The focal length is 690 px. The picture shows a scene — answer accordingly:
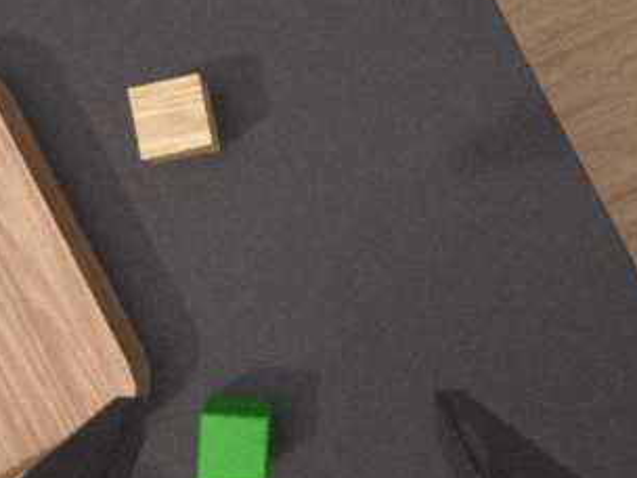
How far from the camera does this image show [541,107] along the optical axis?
0.902 feet

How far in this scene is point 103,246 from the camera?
272 millimetres

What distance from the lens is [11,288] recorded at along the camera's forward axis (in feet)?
0.881

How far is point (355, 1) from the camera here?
271mm

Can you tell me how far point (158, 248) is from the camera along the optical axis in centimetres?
27.3

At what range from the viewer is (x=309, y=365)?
0.276 metres

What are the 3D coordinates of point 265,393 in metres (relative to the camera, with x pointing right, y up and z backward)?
(-0.022, -0.060, -0.276)

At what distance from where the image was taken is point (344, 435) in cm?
27.8

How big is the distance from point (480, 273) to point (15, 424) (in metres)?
0.192

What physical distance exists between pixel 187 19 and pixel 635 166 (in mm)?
1000

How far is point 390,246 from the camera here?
0.275 m

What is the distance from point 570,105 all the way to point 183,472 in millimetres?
986

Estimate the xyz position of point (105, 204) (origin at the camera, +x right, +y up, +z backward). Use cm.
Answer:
(-8.6, 1.4, -27.1)
